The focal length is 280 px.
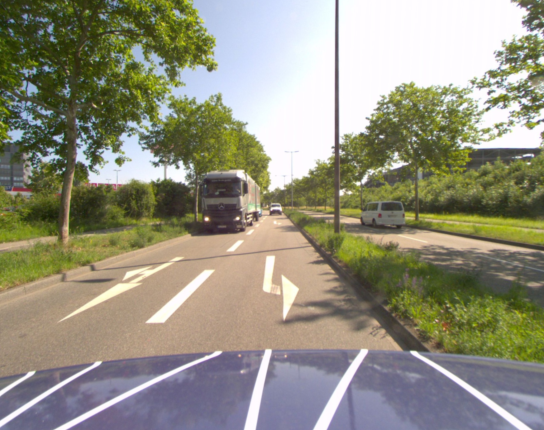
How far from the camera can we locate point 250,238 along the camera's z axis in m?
14.8

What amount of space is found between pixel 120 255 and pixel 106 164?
4141 millimetres

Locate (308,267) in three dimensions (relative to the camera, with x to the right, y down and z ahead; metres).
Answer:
(0.98, 1.41, 7.74)

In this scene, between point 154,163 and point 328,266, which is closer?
point 328,266

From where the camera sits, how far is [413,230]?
62.5 feet

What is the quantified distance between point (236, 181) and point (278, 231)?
415cm

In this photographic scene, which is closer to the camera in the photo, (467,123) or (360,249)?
(360,249)

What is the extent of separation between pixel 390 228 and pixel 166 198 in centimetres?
2393

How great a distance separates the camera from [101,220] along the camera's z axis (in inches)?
909

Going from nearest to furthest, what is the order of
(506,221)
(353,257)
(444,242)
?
(353,257)
(444,242)
(506,221)

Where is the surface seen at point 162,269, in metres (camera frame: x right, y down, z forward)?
(-3.03, 1.48, 7.83)

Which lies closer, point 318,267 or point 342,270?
point 342,270

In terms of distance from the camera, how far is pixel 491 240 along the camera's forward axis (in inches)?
503

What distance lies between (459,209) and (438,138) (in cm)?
1781

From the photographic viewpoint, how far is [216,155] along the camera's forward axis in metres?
23.8

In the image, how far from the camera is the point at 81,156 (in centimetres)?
1100

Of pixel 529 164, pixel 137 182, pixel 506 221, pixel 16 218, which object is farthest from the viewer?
pixel 529 164

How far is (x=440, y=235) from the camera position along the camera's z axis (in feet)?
53.4

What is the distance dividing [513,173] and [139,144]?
39.6 metres

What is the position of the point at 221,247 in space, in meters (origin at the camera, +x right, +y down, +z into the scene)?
(-2.10, 1.33, 11.61)

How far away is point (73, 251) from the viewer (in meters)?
8.86

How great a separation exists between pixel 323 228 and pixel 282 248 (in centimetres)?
330

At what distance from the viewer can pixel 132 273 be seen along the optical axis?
7.39 meters
